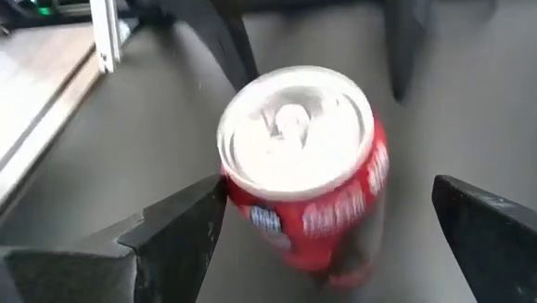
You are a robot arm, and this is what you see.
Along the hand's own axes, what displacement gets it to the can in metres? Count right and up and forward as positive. (-0.01, 0.02, 0.00)
